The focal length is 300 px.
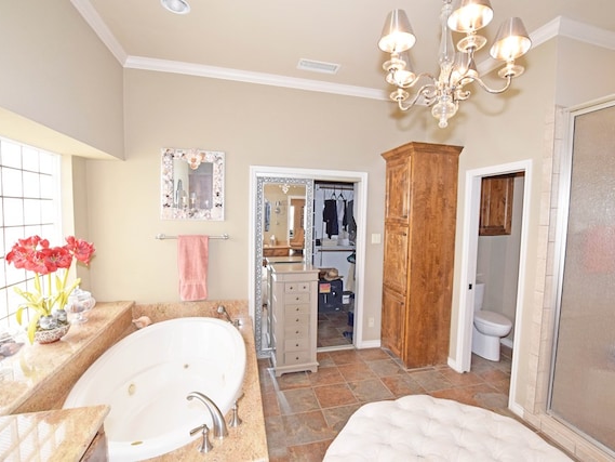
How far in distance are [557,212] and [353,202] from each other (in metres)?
2.08

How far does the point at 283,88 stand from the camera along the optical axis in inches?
123

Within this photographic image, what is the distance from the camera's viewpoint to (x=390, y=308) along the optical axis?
3.32 meters

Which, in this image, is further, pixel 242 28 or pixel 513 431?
pixel 242 28

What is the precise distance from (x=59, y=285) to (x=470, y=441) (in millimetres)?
2809

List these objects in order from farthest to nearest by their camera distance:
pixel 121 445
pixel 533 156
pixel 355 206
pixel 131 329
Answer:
pixel 355 206
pixel 131 329
pixel 533 156
pixel 121 445

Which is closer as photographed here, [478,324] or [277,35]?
[277,35]

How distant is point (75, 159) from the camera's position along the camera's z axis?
2.64 metres

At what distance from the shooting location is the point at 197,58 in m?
2.77

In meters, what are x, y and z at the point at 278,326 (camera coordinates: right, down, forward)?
(-0.28, 0.93, 2.95)

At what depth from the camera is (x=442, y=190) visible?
2.98 metres

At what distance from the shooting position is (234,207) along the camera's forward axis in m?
3.09

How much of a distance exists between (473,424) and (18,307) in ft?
9.01

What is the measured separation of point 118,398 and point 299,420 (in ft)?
4.31

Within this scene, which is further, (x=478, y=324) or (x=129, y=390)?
(x=478, y=324)

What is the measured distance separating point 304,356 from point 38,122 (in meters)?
2.67

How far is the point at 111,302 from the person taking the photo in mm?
2918

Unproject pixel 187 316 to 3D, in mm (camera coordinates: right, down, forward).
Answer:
(-1173, 842, 3011)

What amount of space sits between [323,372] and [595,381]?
6.91 feet

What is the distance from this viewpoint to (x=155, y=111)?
9.49 feet

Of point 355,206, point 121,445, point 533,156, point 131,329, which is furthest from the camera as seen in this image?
point 355,206

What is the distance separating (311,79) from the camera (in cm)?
309

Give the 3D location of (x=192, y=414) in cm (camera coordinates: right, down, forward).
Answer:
(-87, 140, 233)
